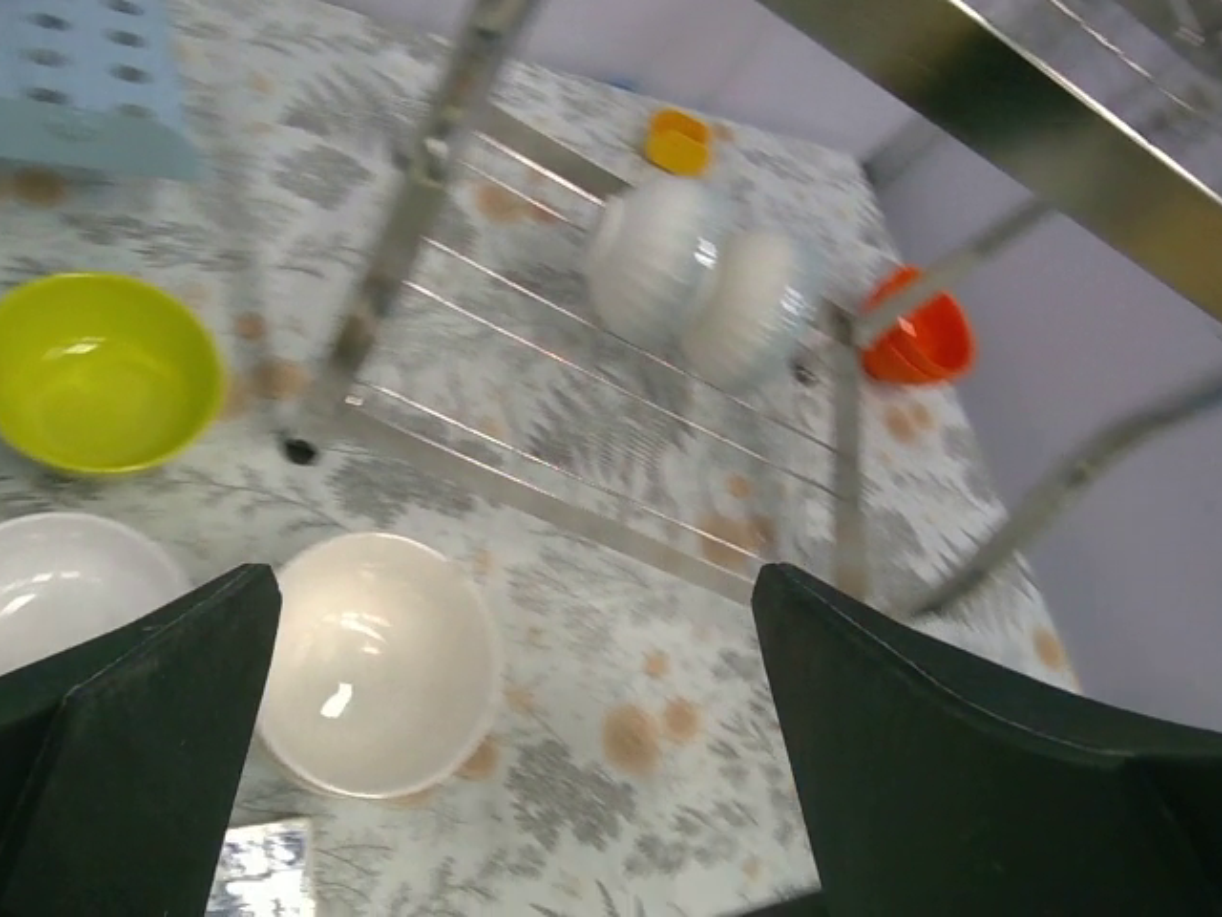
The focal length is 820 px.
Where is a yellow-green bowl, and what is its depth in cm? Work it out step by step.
Position in the image: (92, 373)
Endpoints: (93, 274), (93, 474)
Size in the image = 474 − 274 = 200 px
Physical size ≈ 10.3 cm
Depth = focal length × physical size ÷ size in the image = 820 × 10.3 ÷ 200 = 42.2 cm
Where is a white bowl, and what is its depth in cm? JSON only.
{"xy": [54, 577], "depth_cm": 37.8}
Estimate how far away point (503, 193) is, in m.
0.66
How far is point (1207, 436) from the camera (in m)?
0.71
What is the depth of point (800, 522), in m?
0.66
